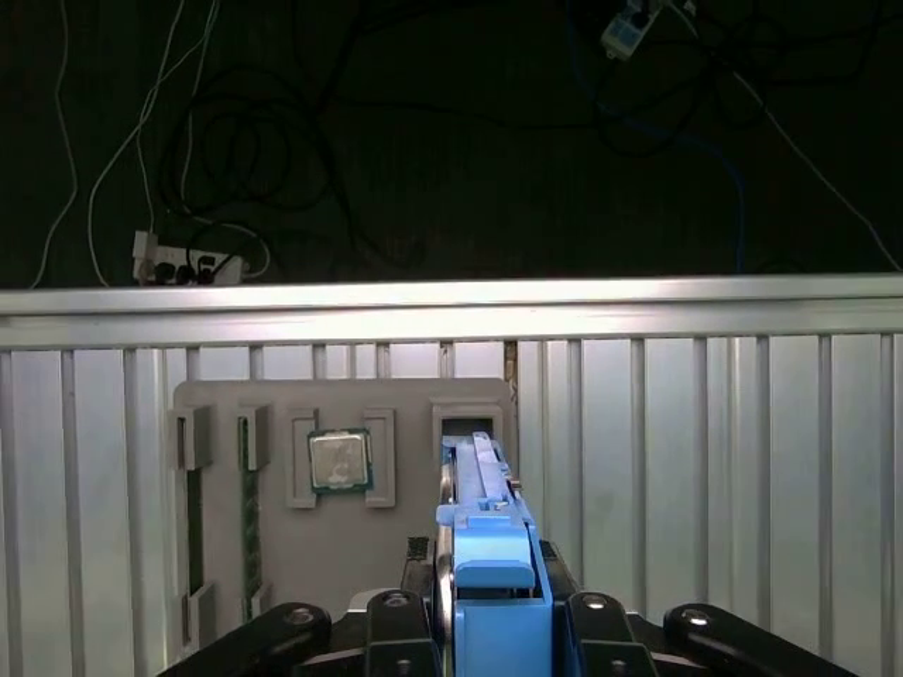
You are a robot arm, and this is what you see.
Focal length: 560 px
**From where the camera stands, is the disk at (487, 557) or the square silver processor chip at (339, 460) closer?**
the disk

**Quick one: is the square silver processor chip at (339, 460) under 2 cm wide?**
no

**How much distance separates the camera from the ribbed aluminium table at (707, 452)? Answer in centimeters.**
35.3 cm

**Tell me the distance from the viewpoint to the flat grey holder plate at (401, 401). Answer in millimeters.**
343 mm

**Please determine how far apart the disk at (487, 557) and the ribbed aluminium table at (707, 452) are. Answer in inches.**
11.0 in

